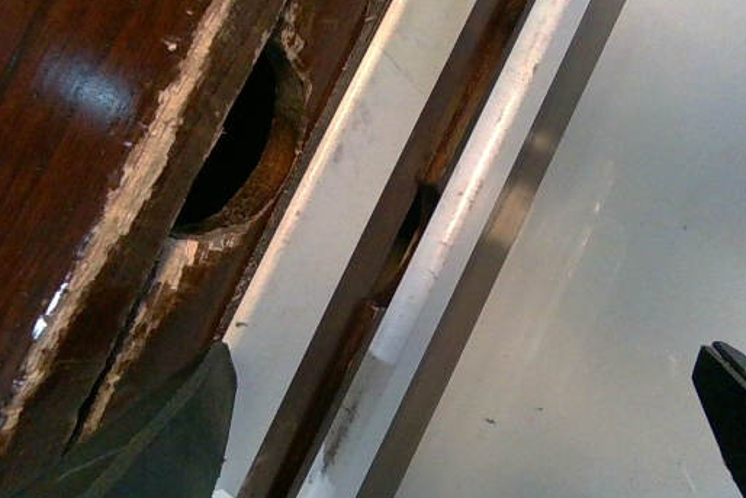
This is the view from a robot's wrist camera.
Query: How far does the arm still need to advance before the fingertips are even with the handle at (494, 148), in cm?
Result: 3.3
